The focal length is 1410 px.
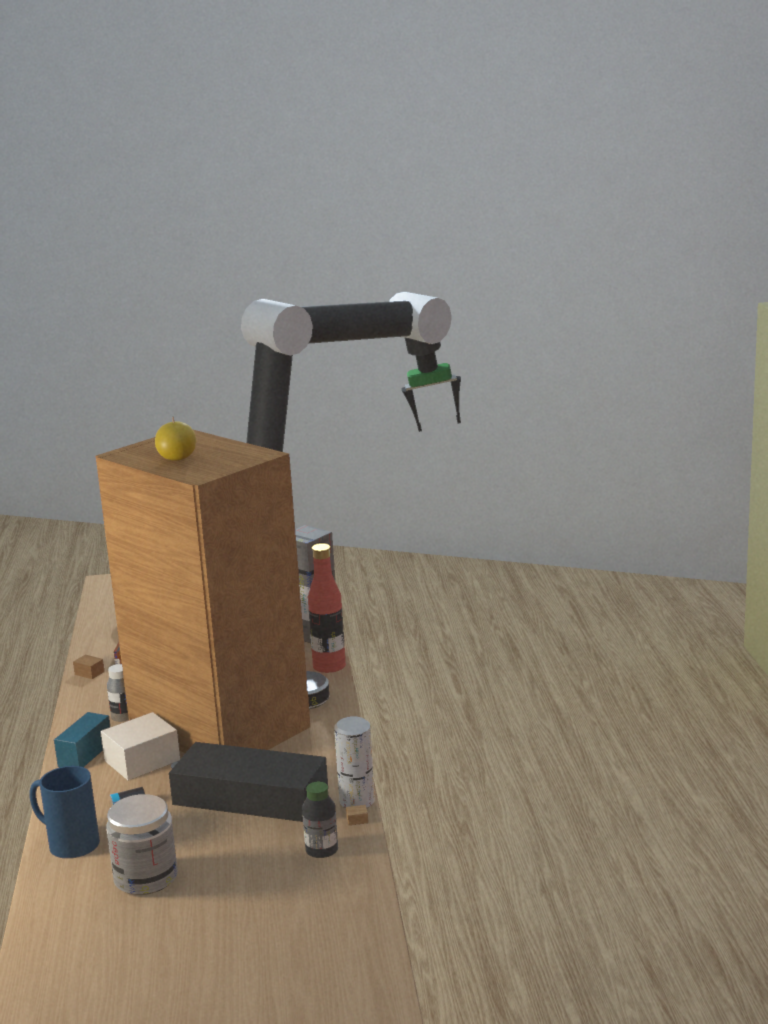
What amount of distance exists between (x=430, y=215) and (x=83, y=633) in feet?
8.642

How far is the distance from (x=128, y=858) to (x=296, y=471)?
3626mm

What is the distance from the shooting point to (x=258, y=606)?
220.6 cm

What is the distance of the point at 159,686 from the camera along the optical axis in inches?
90.04

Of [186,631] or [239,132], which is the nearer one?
[186,631]

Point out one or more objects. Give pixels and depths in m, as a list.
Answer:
- block (357, 815): 2.063 m
- bottle (117, 694): 2.386 m

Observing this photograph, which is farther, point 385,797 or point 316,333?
point 385,797

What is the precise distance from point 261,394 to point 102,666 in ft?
1.938

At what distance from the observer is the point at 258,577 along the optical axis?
86.34 inches

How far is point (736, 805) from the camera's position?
365.5 centimetres

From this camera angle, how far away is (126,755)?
2205 mm

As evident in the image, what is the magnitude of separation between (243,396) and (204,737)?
3.318m

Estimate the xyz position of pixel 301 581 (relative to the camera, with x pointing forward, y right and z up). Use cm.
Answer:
(262.1, -15.3, -12.9)

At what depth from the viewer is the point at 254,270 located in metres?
5.248

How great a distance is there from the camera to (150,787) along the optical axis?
7.207 ft

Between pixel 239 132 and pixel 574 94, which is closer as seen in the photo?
pixel 574 94

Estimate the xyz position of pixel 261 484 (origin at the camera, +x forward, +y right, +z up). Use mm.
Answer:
(2158, -187, 42)

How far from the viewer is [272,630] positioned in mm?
2240
